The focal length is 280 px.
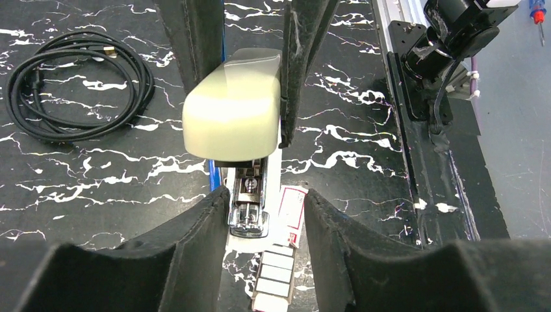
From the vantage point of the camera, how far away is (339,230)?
88 mm

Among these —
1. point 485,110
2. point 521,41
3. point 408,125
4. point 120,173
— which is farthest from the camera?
point 521,41

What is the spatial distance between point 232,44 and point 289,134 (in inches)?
13.66

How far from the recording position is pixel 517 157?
0.421 m

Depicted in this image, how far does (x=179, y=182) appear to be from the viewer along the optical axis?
32.4 cm

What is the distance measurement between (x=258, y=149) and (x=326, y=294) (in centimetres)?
5.4

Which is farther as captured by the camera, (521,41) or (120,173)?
(521,41)

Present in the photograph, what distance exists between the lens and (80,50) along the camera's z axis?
0.353 m

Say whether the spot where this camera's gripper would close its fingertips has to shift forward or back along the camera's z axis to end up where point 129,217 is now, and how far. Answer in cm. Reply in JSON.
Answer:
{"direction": "forward", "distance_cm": 15.1}

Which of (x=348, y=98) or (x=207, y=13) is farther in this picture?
(x=348, y=98)

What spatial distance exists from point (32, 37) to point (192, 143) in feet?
1.442

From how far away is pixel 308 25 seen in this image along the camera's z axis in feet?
0.295

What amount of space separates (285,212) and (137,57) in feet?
0.916

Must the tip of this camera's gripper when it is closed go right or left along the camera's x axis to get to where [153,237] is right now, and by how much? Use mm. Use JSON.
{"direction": "left", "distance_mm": 31}

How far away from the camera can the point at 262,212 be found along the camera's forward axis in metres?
0.120

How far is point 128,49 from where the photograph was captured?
0.372 m

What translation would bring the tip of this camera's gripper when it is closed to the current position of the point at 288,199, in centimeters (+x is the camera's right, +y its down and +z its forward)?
(2.3, 2.7, 16.5)

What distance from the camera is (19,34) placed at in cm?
36.7

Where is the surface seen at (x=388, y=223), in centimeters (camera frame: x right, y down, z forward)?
(14.5, 8.0, 34.5)

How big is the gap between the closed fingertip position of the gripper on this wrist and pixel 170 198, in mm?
201

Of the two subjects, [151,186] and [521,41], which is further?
[521,41]

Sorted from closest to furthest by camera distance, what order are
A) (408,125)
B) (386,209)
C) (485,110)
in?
(386,209) → (408,125) → (485,110)

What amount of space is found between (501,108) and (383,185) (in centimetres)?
27.4

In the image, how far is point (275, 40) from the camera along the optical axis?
43.4cm

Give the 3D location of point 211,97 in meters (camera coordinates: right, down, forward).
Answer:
(-0.016, -0.017, 0.079)

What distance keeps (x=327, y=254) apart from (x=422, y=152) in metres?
0.369

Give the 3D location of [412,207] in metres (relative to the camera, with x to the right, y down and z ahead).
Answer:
(0.183, 0.062, 0.360)
